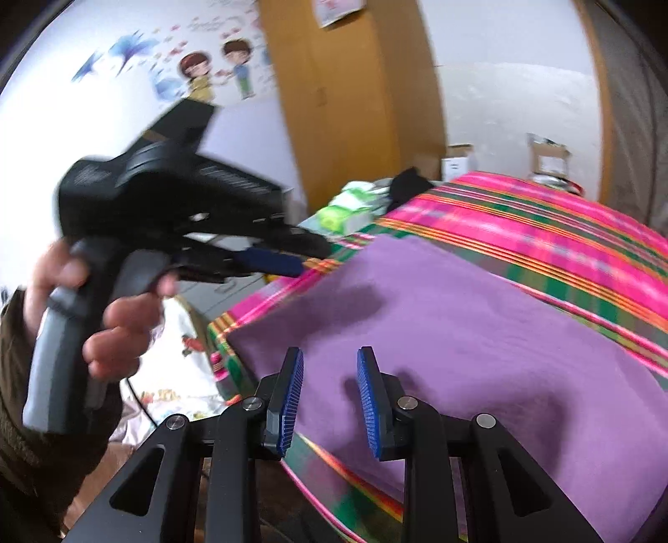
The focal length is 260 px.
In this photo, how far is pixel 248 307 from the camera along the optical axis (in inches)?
11.64

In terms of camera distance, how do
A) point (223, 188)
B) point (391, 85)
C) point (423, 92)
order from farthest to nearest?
1. point (423, 92)
2. point (391, 85)
3. point (223, 188)

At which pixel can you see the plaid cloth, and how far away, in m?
(543,234), 0.288 m

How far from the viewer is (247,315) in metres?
0.28

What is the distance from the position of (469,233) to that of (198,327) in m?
0.89

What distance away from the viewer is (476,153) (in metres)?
1.17

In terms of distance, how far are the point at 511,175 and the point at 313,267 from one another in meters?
1.37

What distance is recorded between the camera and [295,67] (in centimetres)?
104.6

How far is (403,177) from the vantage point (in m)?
0.70

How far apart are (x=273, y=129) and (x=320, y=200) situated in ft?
1.91

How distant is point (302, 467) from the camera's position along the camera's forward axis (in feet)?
0.45

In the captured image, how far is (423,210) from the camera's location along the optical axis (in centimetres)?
41.2

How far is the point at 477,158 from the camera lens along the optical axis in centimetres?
117.8

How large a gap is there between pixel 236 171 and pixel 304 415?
15.7 cm

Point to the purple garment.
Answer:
(480, 334)

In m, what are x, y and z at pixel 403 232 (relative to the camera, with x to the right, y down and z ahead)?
(0.103, -0.081, 0.363)

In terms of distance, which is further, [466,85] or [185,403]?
[466,85]

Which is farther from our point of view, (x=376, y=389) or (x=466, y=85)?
(x=466, y=85)

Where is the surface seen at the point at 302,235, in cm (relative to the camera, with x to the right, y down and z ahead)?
(-2.0, -3.4, 16.6)
